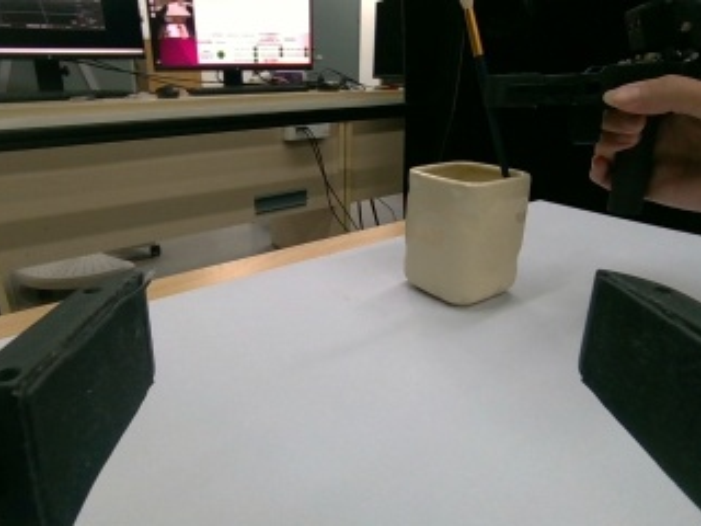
**Question:** Which is nearer to the camera, would you say: pixel [115, 426] or the brush seen at [487, 82]?
A) pixel [115, 426]
B) the brush seen at [487, 82]
**Answer:** A

**Question:** Which is nearer to the camera, would you say: pixel [198, 424] or pixel [631, 126]?
A) pixel [631, 126]
B) pixel [198, 424]
**Answer:** B

**Question:** Which is nearer to the camera, would you say: pixel [450, 481] or the cup seen at [463, 231]?
A) the cup seen at [463, 231]
B) pixel [450, 481]
**Answer:** B

**Question:** Which is nearer to the camera, would you say: pixel [257, 246] or pixel [603, 108]?
A) pixel [257, 246]
B) pixel [603, 108]
**Answer:** B

**Question:** How far is pixel [397, 55] from where the picture was taken?
A) 6585 millimetres
B) 3109 millimetres
C) 4525 millimetres
D) 2137 millimetres
**Answer:** D

